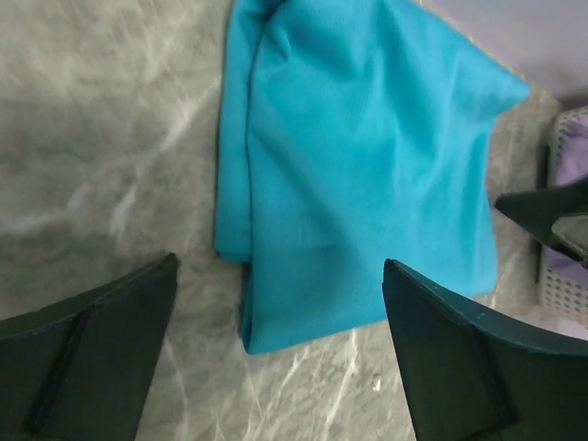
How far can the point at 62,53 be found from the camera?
120mm

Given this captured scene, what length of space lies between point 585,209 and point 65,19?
0.416 meters

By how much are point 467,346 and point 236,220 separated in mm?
107

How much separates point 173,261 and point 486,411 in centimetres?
11.8

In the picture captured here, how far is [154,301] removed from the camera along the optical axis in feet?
0.416

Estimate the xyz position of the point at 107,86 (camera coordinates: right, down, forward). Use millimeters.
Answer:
(-68, -50, 131)

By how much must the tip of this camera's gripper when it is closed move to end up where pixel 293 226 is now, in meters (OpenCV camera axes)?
(0.006, -0.016, 0.019)

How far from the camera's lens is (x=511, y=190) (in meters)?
0.428

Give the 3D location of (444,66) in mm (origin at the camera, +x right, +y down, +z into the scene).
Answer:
(87, -90, 204)

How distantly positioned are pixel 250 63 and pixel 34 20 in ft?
0.256

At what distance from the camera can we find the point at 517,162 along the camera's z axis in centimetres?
43.6

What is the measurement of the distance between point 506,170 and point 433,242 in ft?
0.817

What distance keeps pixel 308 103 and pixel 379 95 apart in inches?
1.95

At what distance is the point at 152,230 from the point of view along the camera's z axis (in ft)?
0.480

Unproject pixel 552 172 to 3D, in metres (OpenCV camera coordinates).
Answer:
(0.350, -0.068, 0.479)

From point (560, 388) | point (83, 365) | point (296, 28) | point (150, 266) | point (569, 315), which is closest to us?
point (560, 388)

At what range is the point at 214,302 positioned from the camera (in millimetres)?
169

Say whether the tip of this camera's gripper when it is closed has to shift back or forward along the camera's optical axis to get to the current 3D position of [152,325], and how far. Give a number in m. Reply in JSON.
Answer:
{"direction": "back", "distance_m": 0.024}

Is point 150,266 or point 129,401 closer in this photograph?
point 129,401

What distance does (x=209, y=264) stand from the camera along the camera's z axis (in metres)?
0.166

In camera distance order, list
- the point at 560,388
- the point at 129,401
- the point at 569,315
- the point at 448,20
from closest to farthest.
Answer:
the point at 560,388
the point at 129,401
the point at 448,20
the point at 569,315

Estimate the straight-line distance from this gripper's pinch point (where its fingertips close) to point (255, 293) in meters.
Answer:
0.021

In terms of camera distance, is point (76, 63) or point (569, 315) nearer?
point (76, 63)

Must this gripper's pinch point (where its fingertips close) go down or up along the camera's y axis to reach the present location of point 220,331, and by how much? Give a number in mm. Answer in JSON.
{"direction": "down", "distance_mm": 34}

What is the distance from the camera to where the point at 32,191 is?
0.119m

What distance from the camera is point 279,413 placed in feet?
0.668

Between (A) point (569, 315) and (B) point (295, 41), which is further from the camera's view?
(A) point (569, 315)
